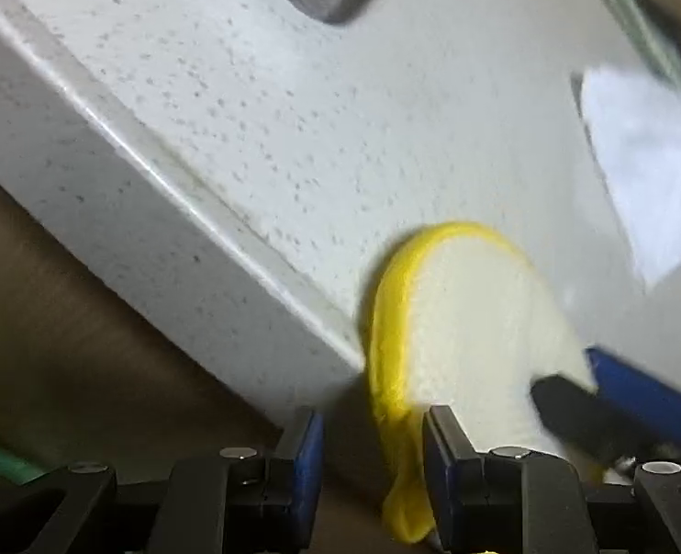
| the spot at column 630, row 229 z-depth | 35.2 cm |
| line length the spot at column 134, row 73 to the spot at column 167, row 291 | 5.9 cm |
| the spot at column 266, row 264 observed depth | 17.7 cm |
| estimated 3D distance, the spot at column 266, row 264 to the spot at column 630, row 229 | 25.0 cm |
| distant one of the spot at column 134, row 73, the spot at column 669, row 252 | the spot at column 669, row 252 |
| the spot at column 641, row 55 distance from viewpoint | 49.3 cm |
| camera range to the spot at column 94, row 53 | 16.1 cm |
| distance between the spot at column 641, row 55 and the spot at column 669, row 252 | 21.4 cm |
